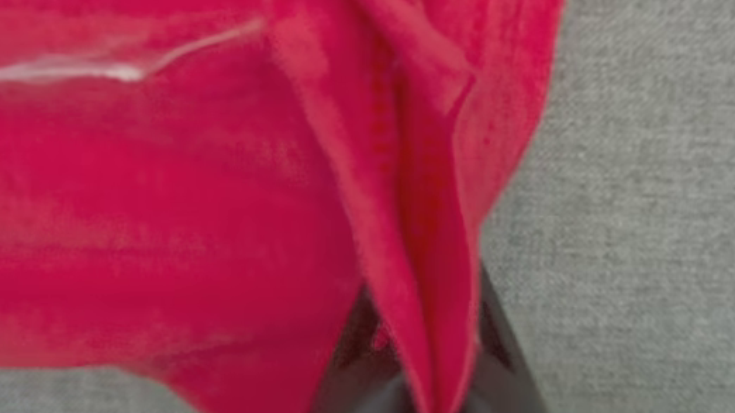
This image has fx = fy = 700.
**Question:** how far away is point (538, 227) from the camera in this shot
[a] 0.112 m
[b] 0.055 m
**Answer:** a

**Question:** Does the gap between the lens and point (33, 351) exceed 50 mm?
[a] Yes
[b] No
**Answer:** a

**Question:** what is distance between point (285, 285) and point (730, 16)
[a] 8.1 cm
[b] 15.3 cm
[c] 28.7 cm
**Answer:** a

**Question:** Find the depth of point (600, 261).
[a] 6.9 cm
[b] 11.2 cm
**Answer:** b

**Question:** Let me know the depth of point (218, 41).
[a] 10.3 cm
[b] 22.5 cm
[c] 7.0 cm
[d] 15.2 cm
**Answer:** a

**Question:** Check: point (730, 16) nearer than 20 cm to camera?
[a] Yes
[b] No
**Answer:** a

